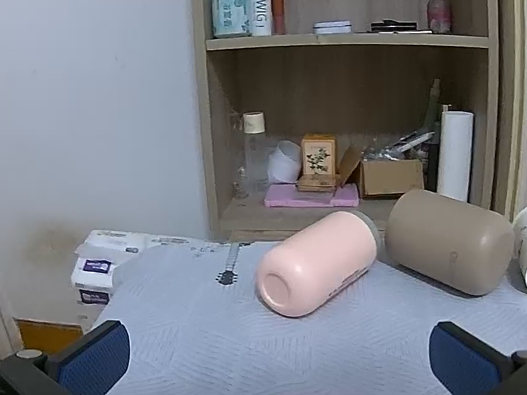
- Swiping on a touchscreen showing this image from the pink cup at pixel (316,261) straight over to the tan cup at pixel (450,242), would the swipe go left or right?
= right
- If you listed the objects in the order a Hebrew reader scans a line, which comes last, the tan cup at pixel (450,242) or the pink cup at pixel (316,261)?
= the pink cup
